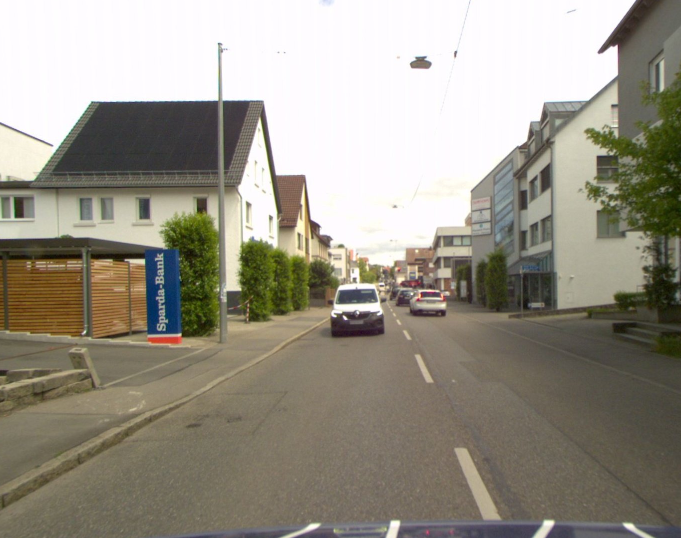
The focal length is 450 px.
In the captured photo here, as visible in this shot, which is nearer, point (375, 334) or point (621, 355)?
point (621, 355)

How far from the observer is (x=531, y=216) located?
3172cm

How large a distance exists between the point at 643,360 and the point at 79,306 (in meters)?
13.8

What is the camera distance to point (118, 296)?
1391cm

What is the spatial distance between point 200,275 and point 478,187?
3031 cm

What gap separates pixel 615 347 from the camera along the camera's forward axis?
1138 centimetres

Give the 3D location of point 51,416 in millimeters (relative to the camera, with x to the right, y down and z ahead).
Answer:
(-3684, 1944, 6344)

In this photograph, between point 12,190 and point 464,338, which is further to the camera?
point 12,190

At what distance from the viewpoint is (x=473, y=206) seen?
38.9 meters

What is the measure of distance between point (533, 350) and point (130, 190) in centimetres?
2256

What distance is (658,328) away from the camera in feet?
37.4

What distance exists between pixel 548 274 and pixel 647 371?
2123cm

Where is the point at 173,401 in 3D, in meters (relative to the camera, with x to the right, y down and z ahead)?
(-2.49, 2.04, 7.26)

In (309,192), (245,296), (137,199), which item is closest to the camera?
(245,296)

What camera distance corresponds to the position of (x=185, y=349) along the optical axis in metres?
12.5

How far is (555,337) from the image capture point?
1395 centimetres

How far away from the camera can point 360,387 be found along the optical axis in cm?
779

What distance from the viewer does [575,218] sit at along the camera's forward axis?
25364 millimetres

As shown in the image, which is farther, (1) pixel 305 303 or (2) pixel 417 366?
(1) pixel 305 303

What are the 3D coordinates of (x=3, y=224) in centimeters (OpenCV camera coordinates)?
(-1722, -220, 2638)

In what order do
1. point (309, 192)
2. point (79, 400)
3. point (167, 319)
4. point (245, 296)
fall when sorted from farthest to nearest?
point (309, 192) → point (245, 296) → point (167, 319) → point (79, 400)

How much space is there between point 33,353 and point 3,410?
6.35m

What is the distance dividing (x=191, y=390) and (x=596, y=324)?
54.5 feet
